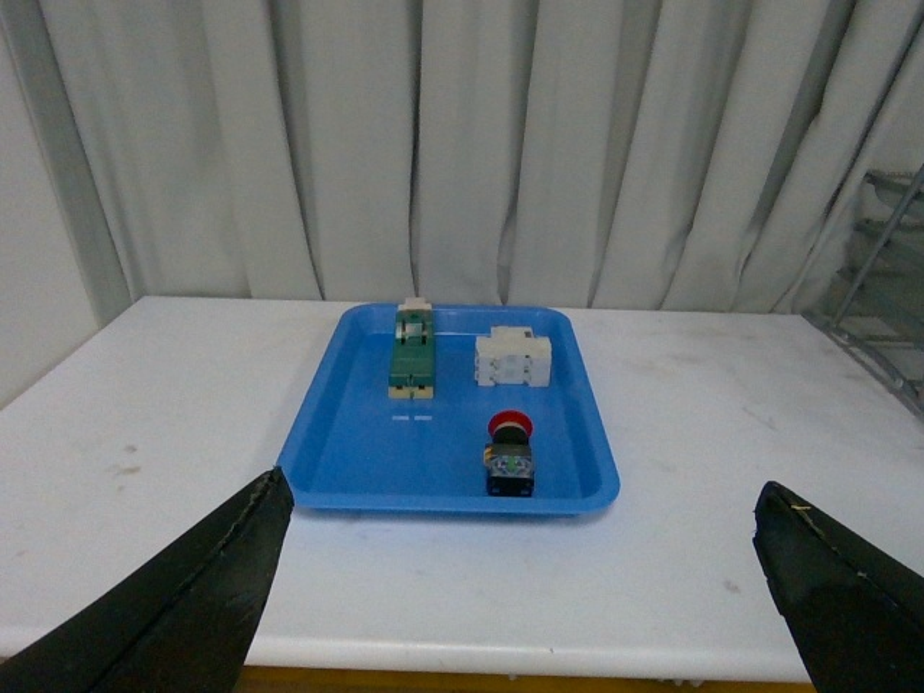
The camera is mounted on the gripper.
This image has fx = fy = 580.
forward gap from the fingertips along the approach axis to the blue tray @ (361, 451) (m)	0.317
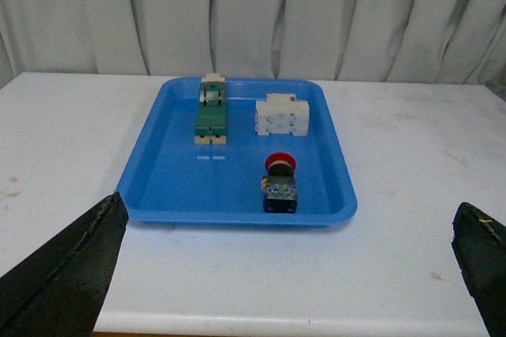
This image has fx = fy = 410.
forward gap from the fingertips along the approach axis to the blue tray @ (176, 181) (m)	0.317
